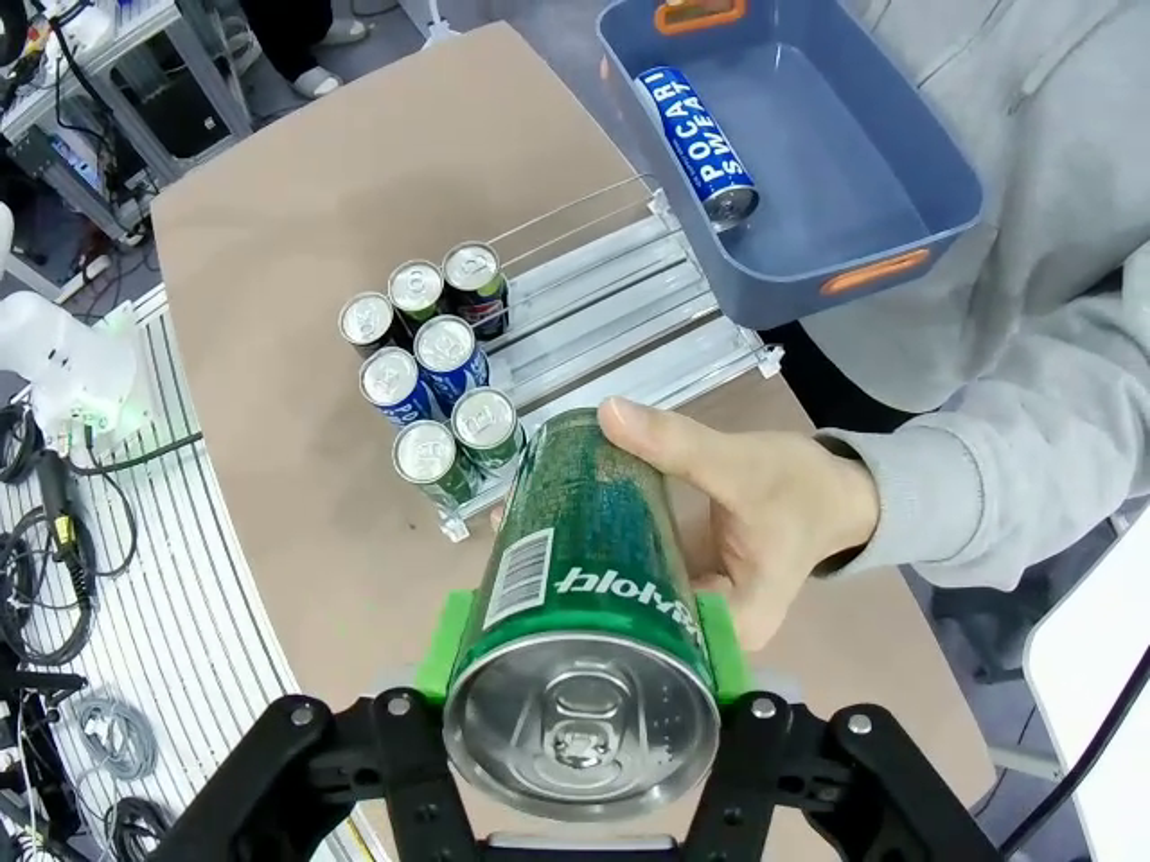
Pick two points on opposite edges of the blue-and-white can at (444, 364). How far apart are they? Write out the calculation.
True size ~ 4.9 cm
Edges: (426, 374), (479, 347)
Apparent size = sqrt((479 - 426)**2 + (374 - 347)**2) = 59 px
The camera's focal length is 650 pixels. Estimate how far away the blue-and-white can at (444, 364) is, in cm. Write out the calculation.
Distance = focal length * true size / apparent size = 650 * 4.9 / 59 = 54.0 cm
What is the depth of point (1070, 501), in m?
0.304
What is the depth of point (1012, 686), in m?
1.410
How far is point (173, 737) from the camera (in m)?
0.698
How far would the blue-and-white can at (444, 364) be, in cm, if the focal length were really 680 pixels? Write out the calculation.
Distance = focal length * true size / apparent size = 680 * 4.9 / 59 = 56.5 cm
